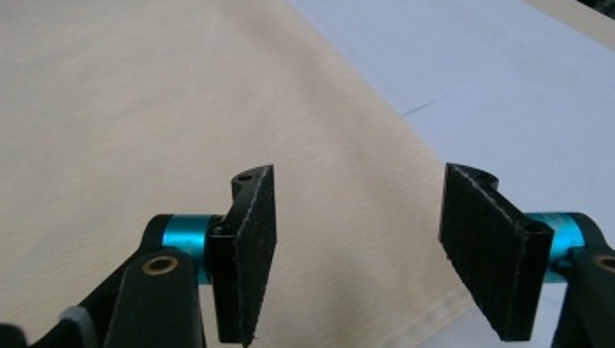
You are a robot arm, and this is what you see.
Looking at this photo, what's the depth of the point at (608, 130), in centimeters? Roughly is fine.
About 22 centimeters.
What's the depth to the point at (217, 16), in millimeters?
About 288 millimeters.
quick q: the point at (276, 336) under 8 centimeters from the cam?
No.
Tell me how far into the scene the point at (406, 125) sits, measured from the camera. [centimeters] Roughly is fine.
About 22 centimeters.
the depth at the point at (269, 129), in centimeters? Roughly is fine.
About 21 centimeters.
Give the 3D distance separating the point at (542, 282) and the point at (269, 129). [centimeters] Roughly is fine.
About 16 centimeters.
